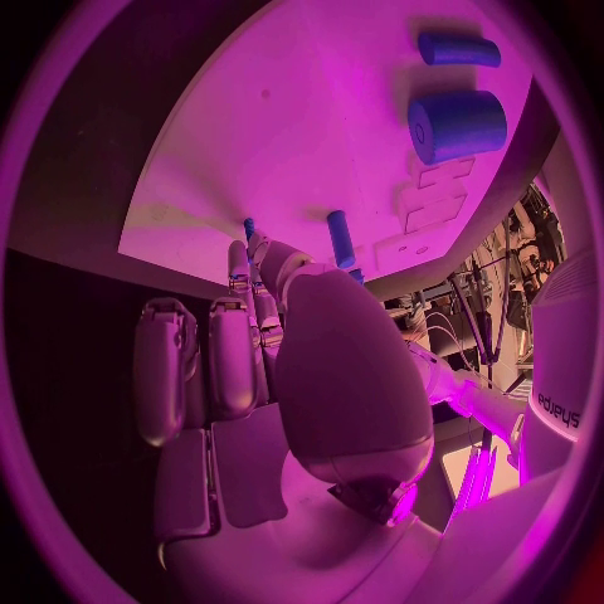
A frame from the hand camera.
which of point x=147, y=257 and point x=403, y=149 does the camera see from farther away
point x=147, y=257

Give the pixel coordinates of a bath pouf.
bath pouf not visible

